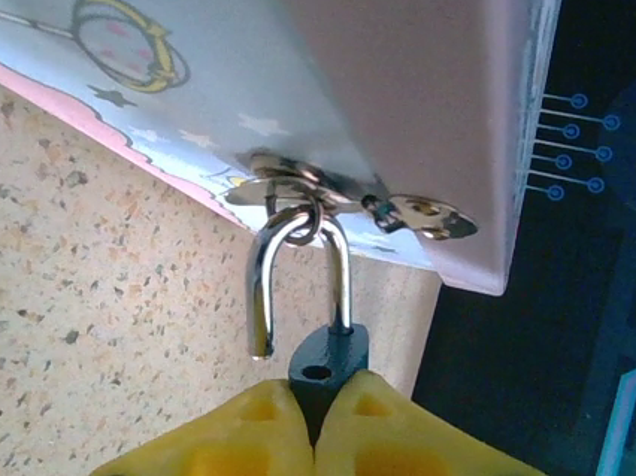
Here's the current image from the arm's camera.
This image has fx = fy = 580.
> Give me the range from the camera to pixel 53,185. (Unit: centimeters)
11.3 centimeters or so.
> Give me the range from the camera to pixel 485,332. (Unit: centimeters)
68.4 centimeters or so.
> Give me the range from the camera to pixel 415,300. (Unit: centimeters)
51.6 centimeters or so.
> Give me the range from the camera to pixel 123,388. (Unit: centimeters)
15.4 centimeters or so.
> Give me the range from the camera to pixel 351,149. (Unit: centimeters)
7.5 centimeters or so.
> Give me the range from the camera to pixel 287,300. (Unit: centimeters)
24.3 centimeters or so.
